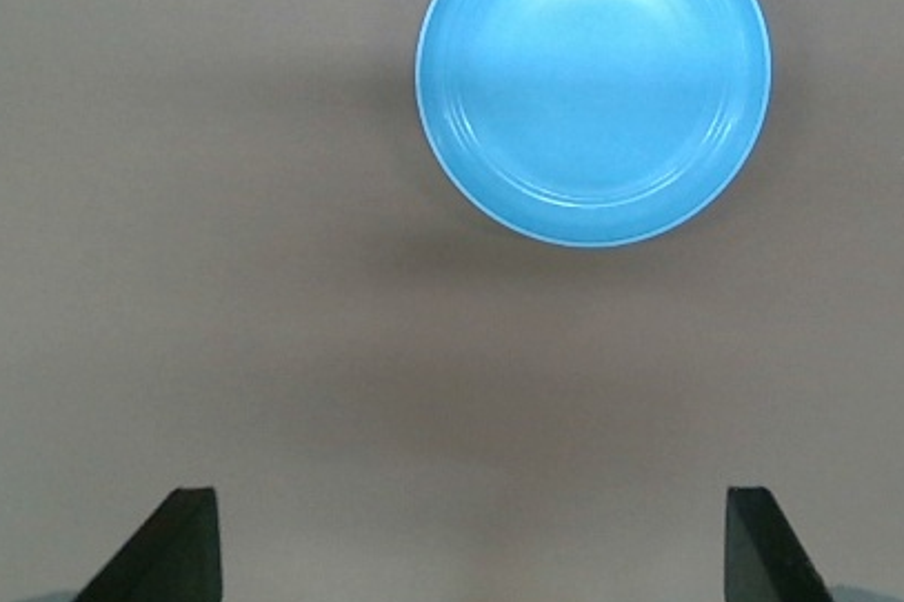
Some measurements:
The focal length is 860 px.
Q: For the blue plate at (594, 43), what's the left/right correction for the gripper? Reply in plain English.
A: Best guess: 4.7 cm to the right.
Q: After a 20 cm push forward along its pointing axis, is the end effector still shy of the blue plate at (594, 43)?
A: yep
